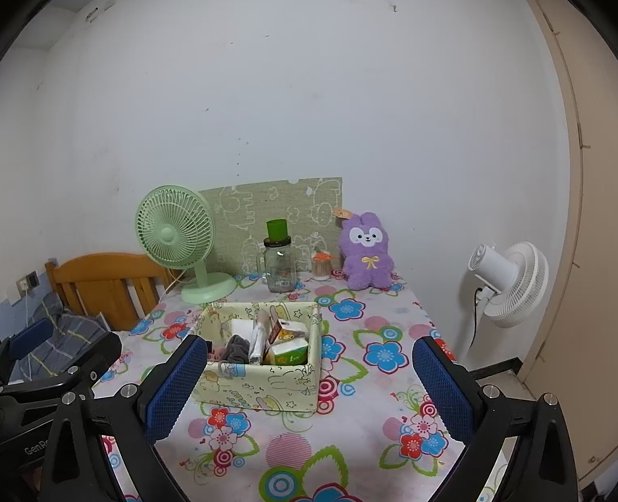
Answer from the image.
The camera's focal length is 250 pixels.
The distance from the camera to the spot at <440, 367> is 79 millimeters.
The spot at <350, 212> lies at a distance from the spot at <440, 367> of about 664 millimeters.
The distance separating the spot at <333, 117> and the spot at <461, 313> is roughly 851 millimeters.
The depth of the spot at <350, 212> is 720 millimeters.
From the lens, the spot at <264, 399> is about 287 millimeters away.
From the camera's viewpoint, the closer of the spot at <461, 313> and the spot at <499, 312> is the spot at <499, 312>.
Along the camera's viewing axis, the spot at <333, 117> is 641 millimeters out.
